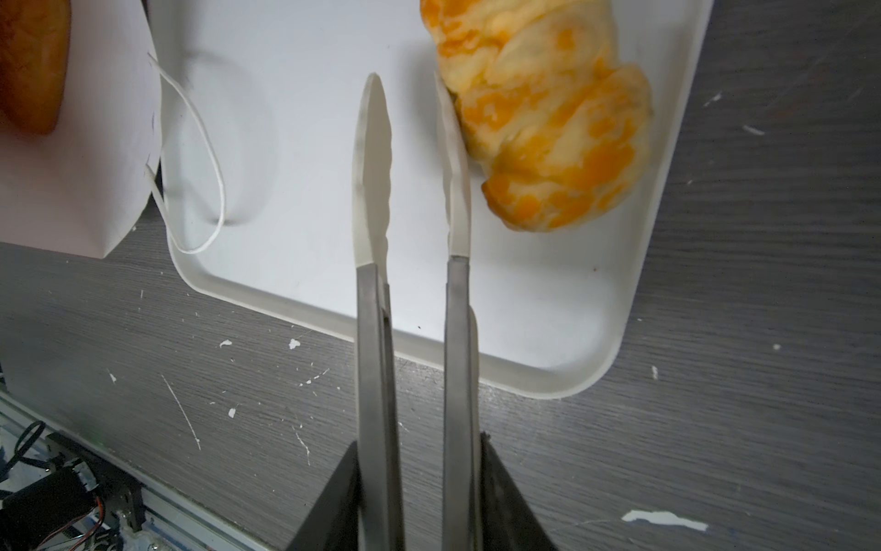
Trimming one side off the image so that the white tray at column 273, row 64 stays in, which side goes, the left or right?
Right
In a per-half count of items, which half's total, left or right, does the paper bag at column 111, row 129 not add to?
Right
